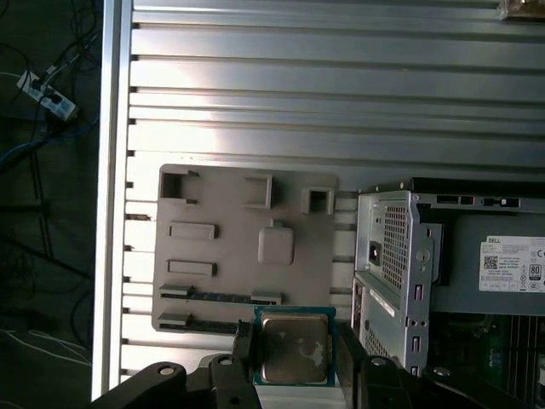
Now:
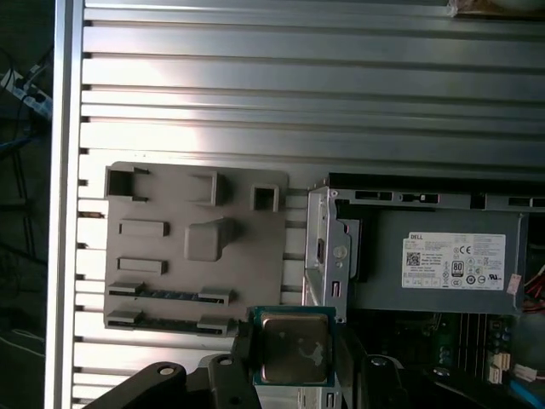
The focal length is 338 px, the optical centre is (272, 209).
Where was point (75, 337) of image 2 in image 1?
[122, 340]
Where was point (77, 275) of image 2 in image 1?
[124, 277]
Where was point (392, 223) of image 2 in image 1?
[471, 227]
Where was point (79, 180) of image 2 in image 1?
[126, 182]
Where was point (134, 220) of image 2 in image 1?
[185, 222]
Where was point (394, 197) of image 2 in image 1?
[475, 201]
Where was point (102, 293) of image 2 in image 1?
[150, 295]
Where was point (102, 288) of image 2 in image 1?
[150, 290]
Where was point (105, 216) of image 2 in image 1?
[152, 219]
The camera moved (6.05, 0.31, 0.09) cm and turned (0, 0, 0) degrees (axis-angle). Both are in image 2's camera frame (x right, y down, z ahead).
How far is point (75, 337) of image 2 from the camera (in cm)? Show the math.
In image 1: (122, 340)
Lens distortion: small
Corrected for the turn = (122, 340) rotated by (0, 0, 0) degrees = (122, 340)
Shift in x = 122 - 75 = 47 px
Pixels from centre = 122 - 272 = -150 px
Depth = (focal length × move right - pixels from centre × move ahead) / shift = (338 × 6.05 - (-150) × 0.09) / 47 = (2044.9 - (-13.5)) / 47 = 2058.4 / 47 = 43.8 cm
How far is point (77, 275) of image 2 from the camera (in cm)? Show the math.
In image 1: (124, 277)
Lens distortion: small
Corrected for the turn = (124, 277) rotated by (0, 0, 0) degrees = (124, 277)
Shift in x = 124 - 77 = 47 px
Pixels from centre = 124 - 272 = -148 px
Depth = (focal length × move right - pixels from centre × move ahead) / shift = (338 × 6.05 - (-148) × 0.09) / 47 = (2044.9 - (-13.32)) / 47 = 2058.22 / 47 = 43.8 cm
